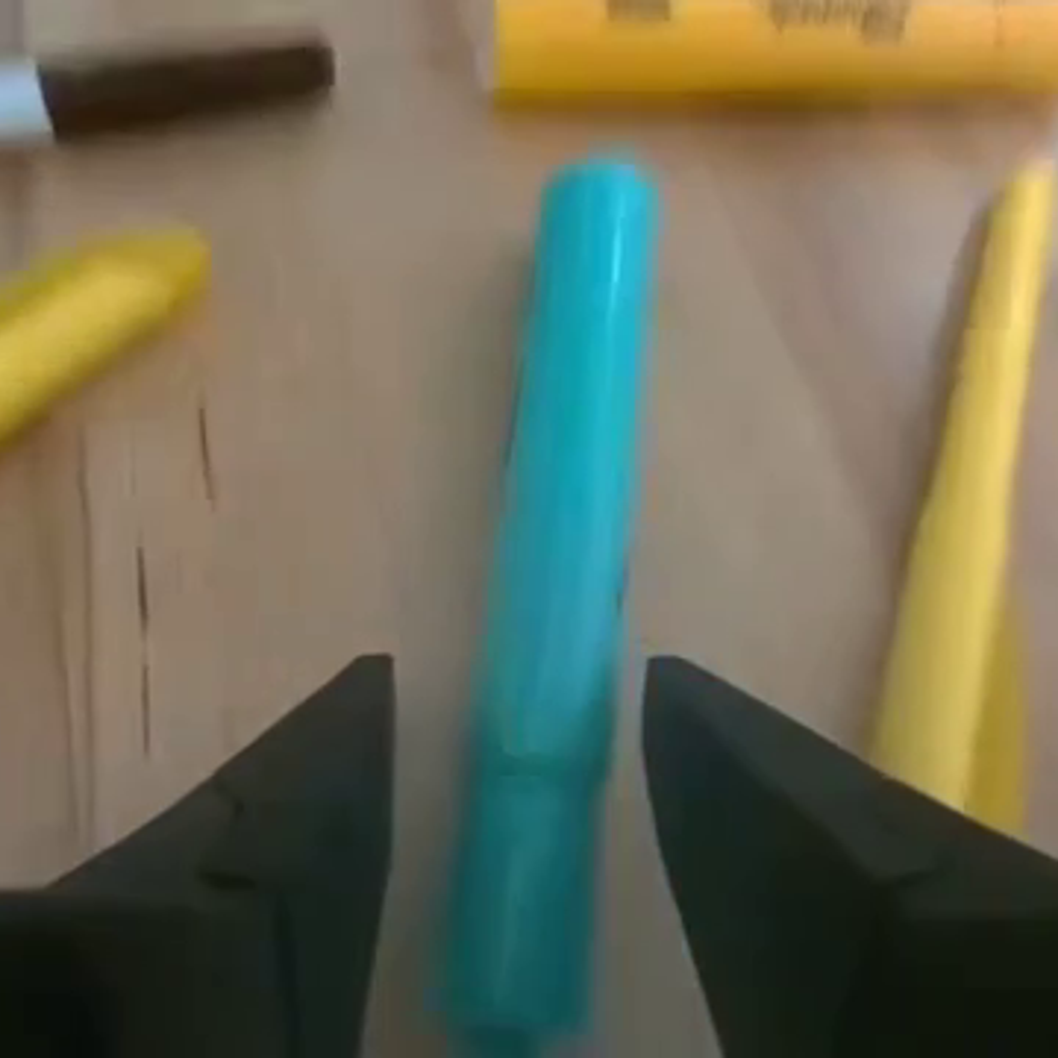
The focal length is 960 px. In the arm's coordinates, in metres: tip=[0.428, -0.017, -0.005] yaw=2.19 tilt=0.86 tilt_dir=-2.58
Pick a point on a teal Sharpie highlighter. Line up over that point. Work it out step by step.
Teal Sharpie highlighter: pixel (521, 906)
Where the gripper would land: (529, 695)
Gap right in the picture ≈ -0.002 m
Gap up in the picture ≈ -0.023 m
Picture right, in the arm's axes = (cos(yaw), sin(yaw)) = (cos(2.19), sin(2.19)) = (-0.580, 0.814)
Picture up, in the arm's axes = (-sin(yaw), cos(yaw)) = (-0.814, -0.580)
Move = gap right × picture right + gap up × picture up = -0.002 × (-0.580, 0.814) + (-0.023) × (-0.814, -0.580) = (0.020, 0.012) m
Goal = tip + move = (0.428, -0.017) + (0.020, 0.012) = (0.448, -0.005) m
Length of the move = √(0.020² + 0.012²) = 0.023 m
Lined up to begin with (within 0.02 m)? 0.023 ≥ 0.02, so no
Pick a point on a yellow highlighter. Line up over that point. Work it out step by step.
Yellow highlighter: pixel (45, 333)
Where the gripper would land: (529, 695)
Gap right in the picture ≈ -0.063 m
Gap up in the picture ≈ 0.049 m
Picture right, in the arm's axes = (cos(yaw), sin(yaw)) = (cos(2.19), sin(2.19)) = (-0.580, 0.814)
Picture up, in the arm's axes = (-sin(yaw), cos(yaw)) = (-0.814, -0.580)
Move = gap right × picture right + gap up × picture up = -0.063 × (-0.580, 0.814) + 0.049 × (-0.814, -0.580) = (-0.003, -0.080) m
Goal = tip + move = (0.428, -0.017) + (-0.003, -0.080) = (0.425, -0.097) m
Length of the move = √((-0.003)² + (-0.080)²) = 0.080 m
Lined up to begin with (within 0.02 m)? 0.080 ≥ 0.02, so no
